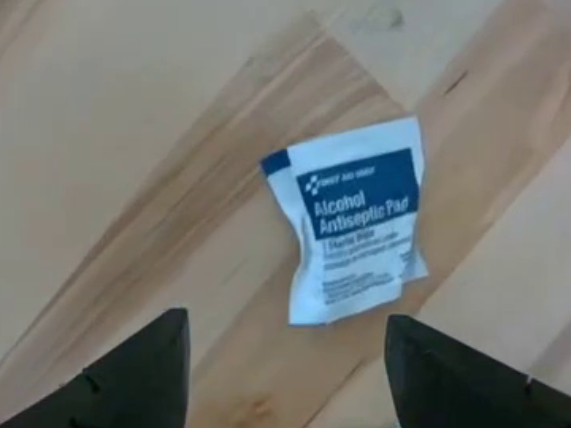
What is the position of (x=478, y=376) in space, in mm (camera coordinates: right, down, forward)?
(29, 24, 77)

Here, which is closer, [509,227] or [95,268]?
[95,268]

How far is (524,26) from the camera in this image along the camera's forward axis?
0.155 m

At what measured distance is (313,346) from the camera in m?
0.152

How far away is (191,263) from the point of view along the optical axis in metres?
0.141

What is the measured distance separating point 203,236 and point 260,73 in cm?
4.7

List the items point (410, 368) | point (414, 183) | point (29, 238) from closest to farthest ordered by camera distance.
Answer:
point (410, 368) < point (29, 238) < point (414, 183)

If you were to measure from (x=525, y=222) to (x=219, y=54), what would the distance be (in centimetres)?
10.4

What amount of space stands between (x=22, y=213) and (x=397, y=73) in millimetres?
108

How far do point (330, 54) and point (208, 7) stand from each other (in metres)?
0.035

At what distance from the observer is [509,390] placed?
0.072m

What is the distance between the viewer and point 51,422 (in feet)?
0.191

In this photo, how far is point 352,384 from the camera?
0.156 m

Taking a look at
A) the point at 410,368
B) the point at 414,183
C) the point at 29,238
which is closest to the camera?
the point at 410,368

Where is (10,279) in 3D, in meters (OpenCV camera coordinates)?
(-0.074, 0.017, 0.131)

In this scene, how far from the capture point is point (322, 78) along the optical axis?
0.471 ft

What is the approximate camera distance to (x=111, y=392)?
6.7 centimetres

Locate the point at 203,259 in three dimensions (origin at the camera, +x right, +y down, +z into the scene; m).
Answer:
(-0.023, 0.013, 0.142)

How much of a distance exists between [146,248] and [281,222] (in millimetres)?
38

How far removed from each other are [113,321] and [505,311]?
0.392 ft

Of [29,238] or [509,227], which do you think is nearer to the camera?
[29,238]

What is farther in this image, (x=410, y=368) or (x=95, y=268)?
(x=95, y=268)

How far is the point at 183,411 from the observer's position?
0.309 ft
